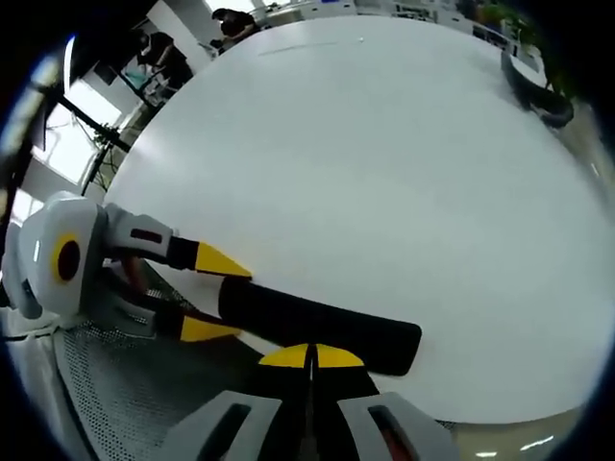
Operator: what depth is the remote control seen at (x=317, y=327) at
Robot: 128 mm
Operator: What's the range from the camera to the table seen at (x=384, y=173)?
Robot: 156 mm
Operator: If I'm looking through this camera, how far away is the spot at (x=333, y=209)?
Robot: 160 mm
Operator: What's the depth of the spot at (x=463, y=129) in this frame?
Robot: 144 mm
Operator: Guess how far the spot at (x=224, y=108) is from the lens.
Robot: 278 mm
